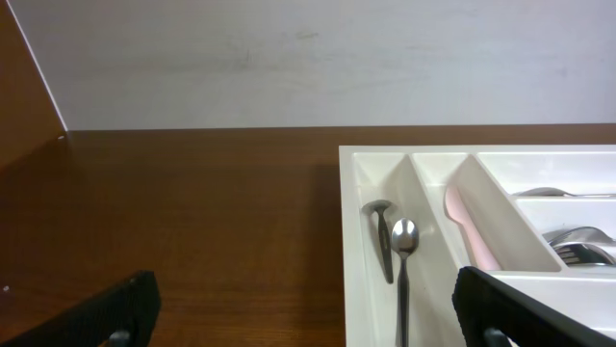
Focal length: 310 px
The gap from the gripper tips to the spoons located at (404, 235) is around 0.252 m.
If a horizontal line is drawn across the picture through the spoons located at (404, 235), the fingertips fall below it.
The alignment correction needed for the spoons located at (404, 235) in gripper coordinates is 0.099 m right and 0.128 m down.
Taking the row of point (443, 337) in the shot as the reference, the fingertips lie above it.
